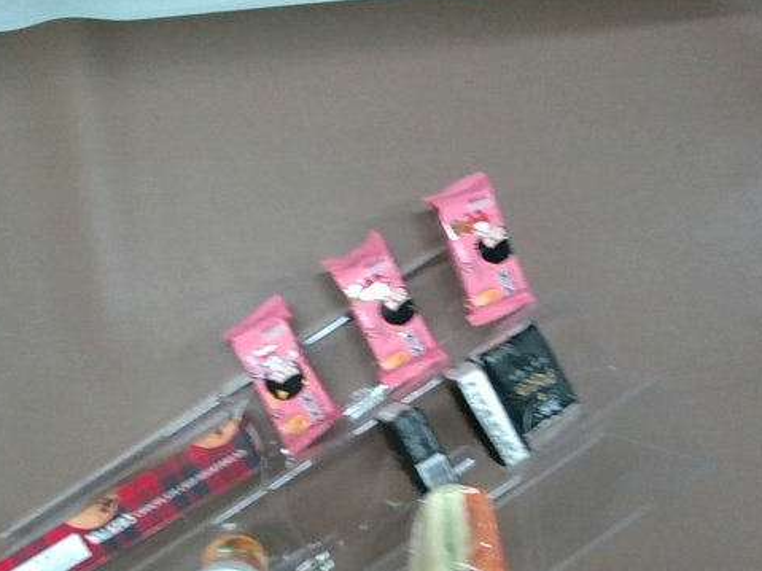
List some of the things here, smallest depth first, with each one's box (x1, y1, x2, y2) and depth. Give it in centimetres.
pink snack packet: [224, 296, 342, 453], 50.7 cm
pink snack packet: [323, 231, 447, 388], 51.2 cm
pink snack packet: [425, 173, 535, 326], 51.4 cm

